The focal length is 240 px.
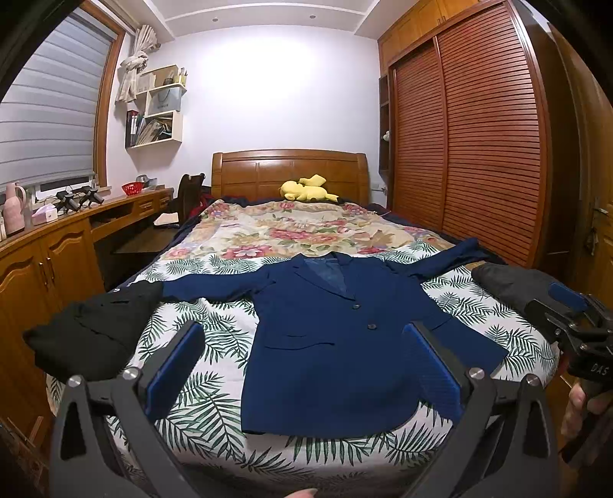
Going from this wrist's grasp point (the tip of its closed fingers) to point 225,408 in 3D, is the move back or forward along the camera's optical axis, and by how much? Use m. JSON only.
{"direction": "forward", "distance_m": 0.139}

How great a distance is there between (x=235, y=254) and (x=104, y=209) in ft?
3.066

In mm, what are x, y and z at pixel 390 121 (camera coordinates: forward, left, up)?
(1687, -732, 1142)

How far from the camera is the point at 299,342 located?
416 millimetres

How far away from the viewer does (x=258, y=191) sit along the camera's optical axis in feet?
6.672

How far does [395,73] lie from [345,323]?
2.127 metres

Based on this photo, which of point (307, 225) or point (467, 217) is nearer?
point (467, 217)

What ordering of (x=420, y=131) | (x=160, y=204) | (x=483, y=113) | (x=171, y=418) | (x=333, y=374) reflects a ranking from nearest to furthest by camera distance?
(x=171, y=418)
(x=333, y=374)
(x=483, y=113)
(x=420, y=131)
(x=160, y=204)

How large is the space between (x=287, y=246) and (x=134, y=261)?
1.054m

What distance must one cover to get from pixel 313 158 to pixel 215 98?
1.168 meters

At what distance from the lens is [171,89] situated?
4.963ft

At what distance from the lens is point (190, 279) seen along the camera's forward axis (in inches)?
26.23

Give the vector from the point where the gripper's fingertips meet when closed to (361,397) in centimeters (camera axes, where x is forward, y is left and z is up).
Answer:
(16.5, -8.4, -17.6)

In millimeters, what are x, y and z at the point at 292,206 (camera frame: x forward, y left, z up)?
(1814, 94, 378)

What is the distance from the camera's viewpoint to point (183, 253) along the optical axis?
957 mm

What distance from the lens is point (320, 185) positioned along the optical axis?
2030 millimetres

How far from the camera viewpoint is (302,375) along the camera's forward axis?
0.334 m

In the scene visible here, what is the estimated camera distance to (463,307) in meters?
0.532

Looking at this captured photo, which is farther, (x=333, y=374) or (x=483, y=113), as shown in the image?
(x=483, y=113)

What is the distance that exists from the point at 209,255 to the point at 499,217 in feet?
4.156

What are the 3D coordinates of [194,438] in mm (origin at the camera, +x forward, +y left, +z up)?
(218, 148, -247)

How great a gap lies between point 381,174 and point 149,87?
256.6cm

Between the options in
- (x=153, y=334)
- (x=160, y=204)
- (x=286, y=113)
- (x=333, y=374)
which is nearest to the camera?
(x=333, y=374)

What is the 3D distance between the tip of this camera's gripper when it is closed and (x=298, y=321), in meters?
0.377

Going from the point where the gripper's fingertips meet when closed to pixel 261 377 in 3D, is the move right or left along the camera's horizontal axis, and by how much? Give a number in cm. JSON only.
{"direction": "left", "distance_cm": 6.5}

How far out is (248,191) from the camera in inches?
79.64
